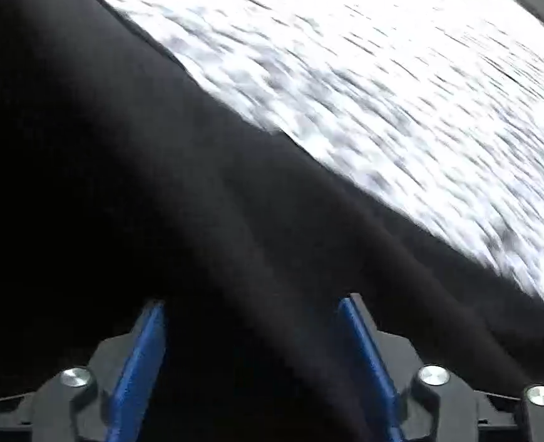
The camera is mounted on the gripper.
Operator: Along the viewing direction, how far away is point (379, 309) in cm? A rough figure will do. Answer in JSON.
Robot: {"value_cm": 22}
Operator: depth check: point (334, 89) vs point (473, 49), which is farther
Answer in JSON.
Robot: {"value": "point (473, 49)"}
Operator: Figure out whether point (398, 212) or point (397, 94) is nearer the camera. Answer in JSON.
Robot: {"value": "point (398, 212)"}
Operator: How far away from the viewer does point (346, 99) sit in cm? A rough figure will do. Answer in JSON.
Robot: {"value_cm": 29}
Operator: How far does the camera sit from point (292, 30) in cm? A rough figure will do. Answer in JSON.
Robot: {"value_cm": 30}
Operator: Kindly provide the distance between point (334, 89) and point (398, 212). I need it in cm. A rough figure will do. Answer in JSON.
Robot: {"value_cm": 11}
